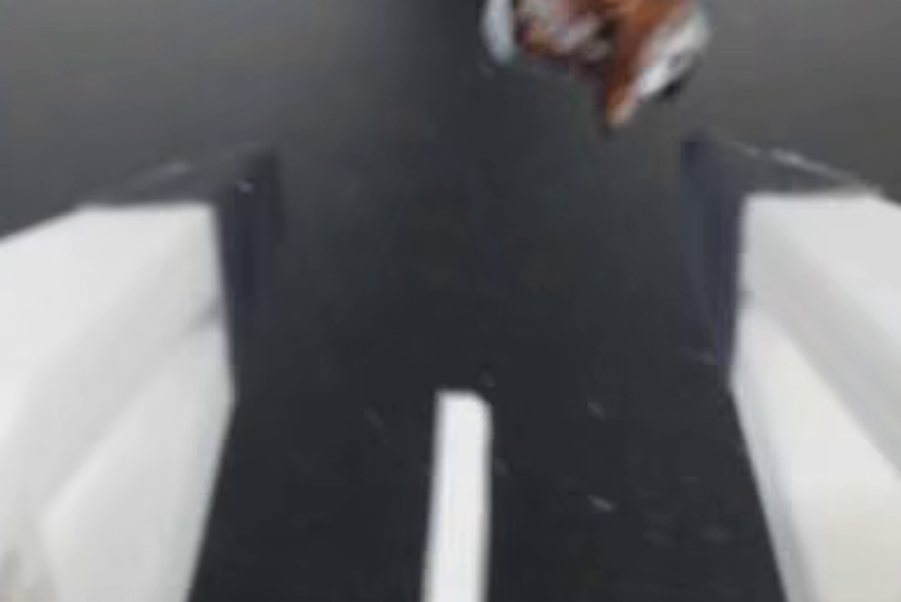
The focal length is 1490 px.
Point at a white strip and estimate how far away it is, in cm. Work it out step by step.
Pixel: (453, 593)
Endpoints: (431, 509), (489, 513)
Size in the image = sqrt((489 - 431)^2 + (513 - 509)^2) = 58 px
Real size: about 1.3 cm
Depth = focal length * real size / size in the image = 1490 * 1.3 / 58 = 33.4 cm
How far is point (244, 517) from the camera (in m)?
0.330
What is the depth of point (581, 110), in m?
0.430
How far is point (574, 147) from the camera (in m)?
0.418
